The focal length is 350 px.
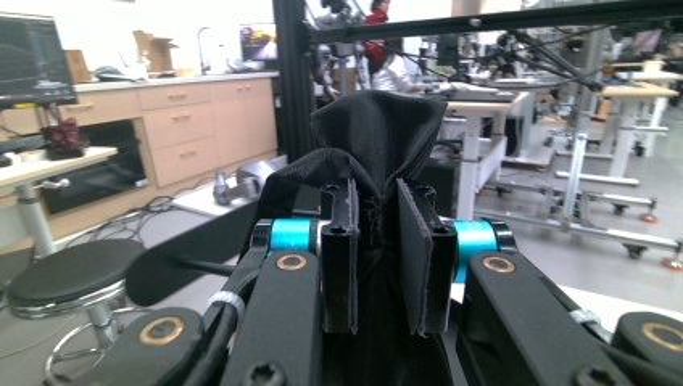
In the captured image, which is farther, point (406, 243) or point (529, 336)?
point (406, 243)

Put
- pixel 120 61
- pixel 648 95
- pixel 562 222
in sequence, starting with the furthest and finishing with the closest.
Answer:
pixel 120 61, pixel 648 95, pixel 562 222

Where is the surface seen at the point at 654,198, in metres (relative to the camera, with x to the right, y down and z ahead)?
(1.810, 0.032, 2.006)

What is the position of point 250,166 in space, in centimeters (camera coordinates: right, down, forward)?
(-61.5, -17.9, 235.5)

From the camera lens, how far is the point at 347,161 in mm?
105

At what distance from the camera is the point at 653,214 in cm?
195.9

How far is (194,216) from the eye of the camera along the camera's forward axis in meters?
2.248

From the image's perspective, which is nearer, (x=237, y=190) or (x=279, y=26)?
(x=279, y=26)

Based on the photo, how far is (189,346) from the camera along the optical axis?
5.3 cm

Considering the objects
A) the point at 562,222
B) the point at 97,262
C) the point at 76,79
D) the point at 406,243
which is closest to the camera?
the point at 406,243

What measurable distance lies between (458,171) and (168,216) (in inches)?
71.60

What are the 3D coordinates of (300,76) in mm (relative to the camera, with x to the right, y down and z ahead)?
(-139, -393, 1176)

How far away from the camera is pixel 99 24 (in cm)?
248.2

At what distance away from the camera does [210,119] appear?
2.759 m

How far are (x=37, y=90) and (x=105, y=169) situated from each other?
0.997 m

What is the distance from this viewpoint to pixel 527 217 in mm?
1895

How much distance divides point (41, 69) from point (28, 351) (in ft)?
3.358

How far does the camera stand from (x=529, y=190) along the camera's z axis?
2.314 metres

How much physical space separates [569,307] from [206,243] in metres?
0.148

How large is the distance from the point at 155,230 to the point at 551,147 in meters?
3.357

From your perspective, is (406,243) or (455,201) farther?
(455,201)

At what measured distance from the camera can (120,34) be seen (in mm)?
2598

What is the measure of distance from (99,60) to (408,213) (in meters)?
3.151
